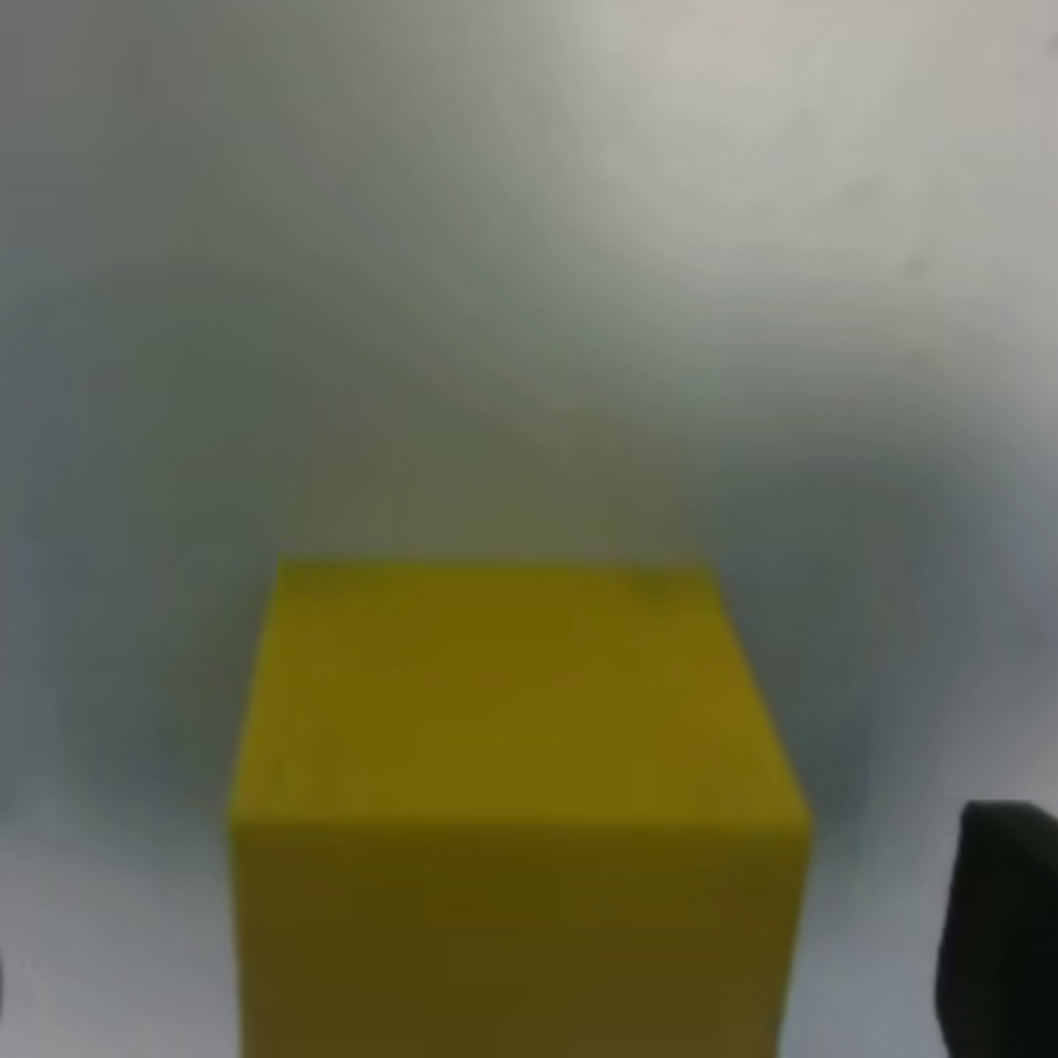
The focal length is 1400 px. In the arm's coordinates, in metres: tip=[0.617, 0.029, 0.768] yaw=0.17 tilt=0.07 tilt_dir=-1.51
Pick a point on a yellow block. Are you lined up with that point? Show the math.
Yellow block: at (518, 807)
Spot straight below the gripper: (476, 853)
Error right in the image ≈ 0.003 m
Error up in the image ≈ 0.016 m
Image right, in the arm's axes = (cos(yaw), sin(yaw)) = (cos(0.17), sin(0.17)) = (0.986, 0.169)
Image up, in the arm's axes = (-sin(yaw), cos(yaw)) = (-0.169, 0.986)
Move = error right · image right + error up · image up = 0.003 · (0.986, 0.169) + 0.016 · (-0.169, 0.986) = (0.000, 0.016) m
Goal = tip + move = (0.617, 0.029) + (0.000, 0.016) = (0.617, 0.045) m
Length of the move = √(0.000² + 0.016²) = 0.016 m
Lined up (within 0.02 m)? 0.016 < 0.02, so yes
